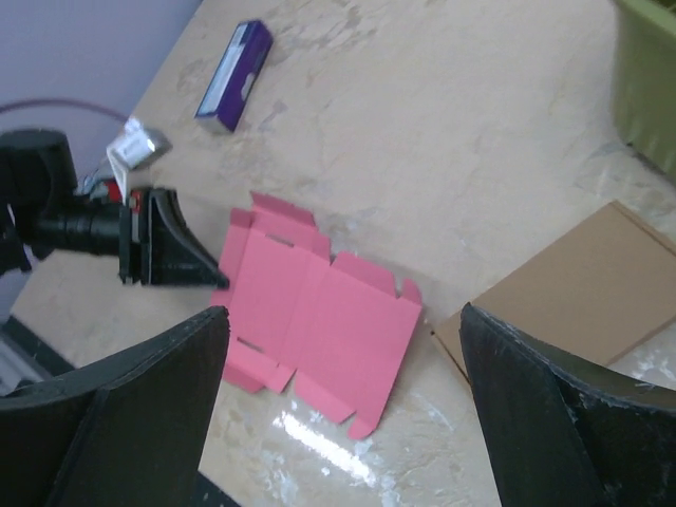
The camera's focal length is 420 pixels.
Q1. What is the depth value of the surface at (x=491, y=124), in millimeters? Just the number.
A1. 448

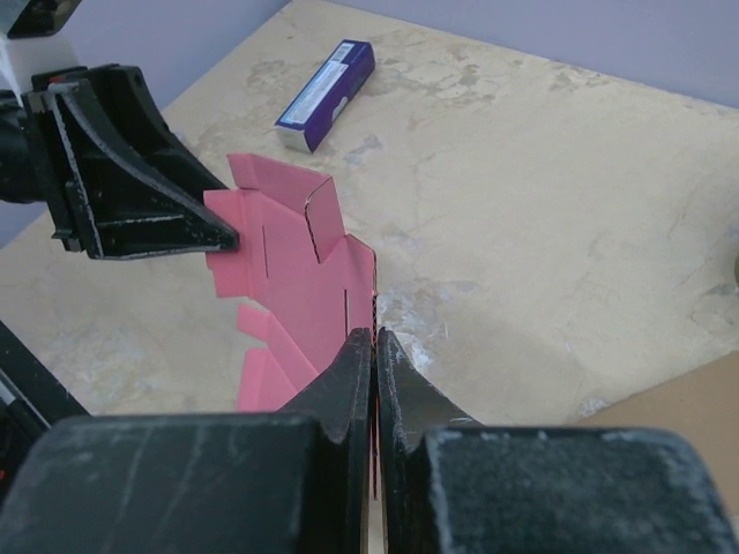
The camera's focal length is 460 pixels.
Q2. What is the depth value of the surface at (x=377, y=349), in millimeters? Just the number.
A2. 123

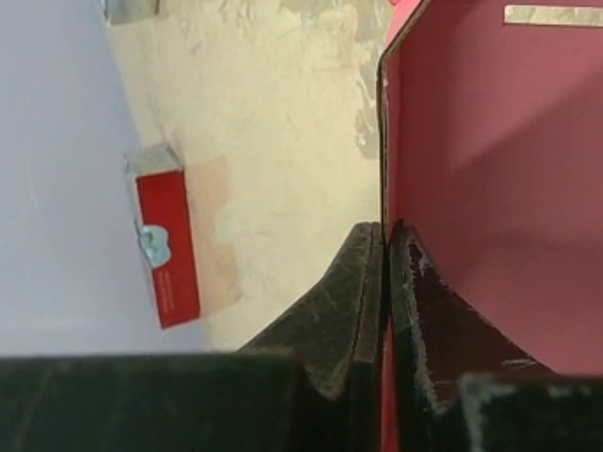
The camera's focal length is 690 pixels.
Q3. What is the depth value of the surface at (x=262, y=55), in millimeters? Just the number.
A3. 376

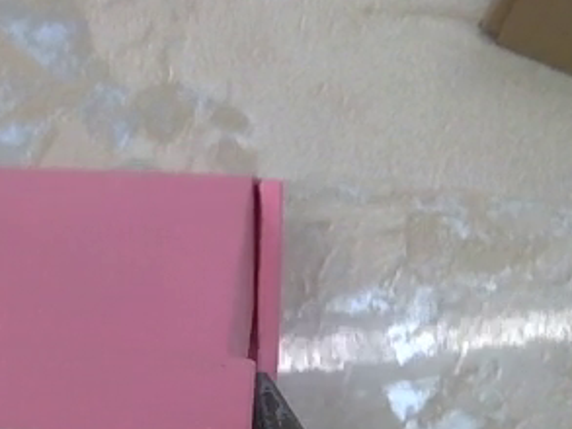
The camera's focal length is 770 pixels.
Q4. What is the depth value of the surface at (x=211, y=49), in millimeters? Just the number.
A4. 226

